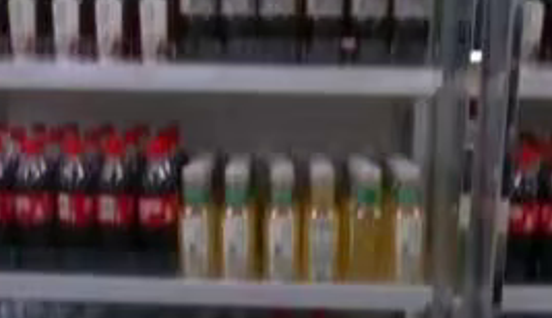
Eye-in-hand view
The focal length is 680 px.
Tell me whether the point at (317, 75) is closer to the camera than the point at (300, 126). -> Yes.
If I'm looking through this camera, how far away is the point at (265, 118)? -> Around 106.1 cm.
What's the range from the camera to the point at (92, 170)? -> Around 85.6 cm.
How far does the camera sit from the point at (104, 15)? -> Around 85.6 cm.
Tell me the distance from the viewpoint to the point at (253, 75). -> Around 82.0 cm.
Depth of the point at (195, 7) from the viewer? -> Around 85.2 cm.
What is the distance between the point at (253, 75) and the point at (104, 15), measured point to point? -> Around 20.3 cm.
Could you tell me how far apart the point at (92, 170) and the point at (317, 75) really are? -> Around 30.4 cm.
